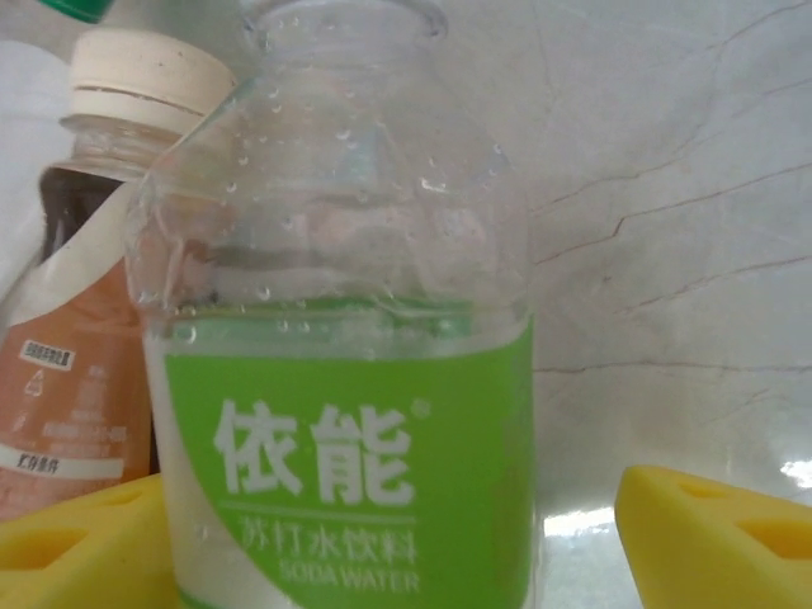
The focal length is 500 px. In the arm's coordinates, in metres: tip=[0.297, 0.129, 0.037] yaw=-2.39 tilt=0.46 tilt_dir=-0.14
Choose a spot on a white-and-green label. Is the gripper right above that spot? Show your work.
White-and-green label: at (371, 482)
Where the gripper would land: (408, 494)
Offset right in the image ~ 0.004 m
Offset up in the image ~ 0.016 m
Image right, in the arm's axes = (cos(yaw), sin(yaw)) = (cos(-2.39), sin(-2.39)) = (-0.731, -0.683)
Image up, in the arm's axes = (-sin(yaw), cos(yaw)) = (0.683, -0.731)
Move = offset right * image right + offset up * image up = 0.004 * (-0.731, -0.683) + 0.016 * (0.683, -0.731) = (0.008, -0.014) m
Target = tip + move = (0.297, 0.129) + (0.008, -0.014) = (0.305, 0.115) m
Length of the move = sqrt(0.008**2 + (-0.014)**2) = 0.016 m
Lined up (within 0.02 m)? 0.016 < 0.02, so yes
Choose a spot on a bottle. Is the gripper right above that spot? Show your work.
Bottle: at (74, 393)
Where the gripper would land: (408, 494)
Offset right in the image ~ -0.054 m
Offset up in the image ~ 0.022 m
Image right, in the arm's axes = (cos(yaw), sin(yaw)) = (cos(-2.39), sin(-2.39)) = (-0.731, -0.683)
Image up, in the arm's axes = (-sin(yaw), cos(yaw)) = (0.683, -0.731)
Move = offset right * image right + offset up * image up = -0.054 * (-0.731, -0.683) + 0.022 * (0.683, -0.731) = (0.054, 0.021) m
Target = tip + move = (0.297, 0.129) + (0.054, 0.021) = (0.351, 0.150) m
Length of the move = sqrt(0.054**2 + 0.021**2) = 0.058 m
Lined up (within 0.02 m)? 0.058 >= 0.02, so no
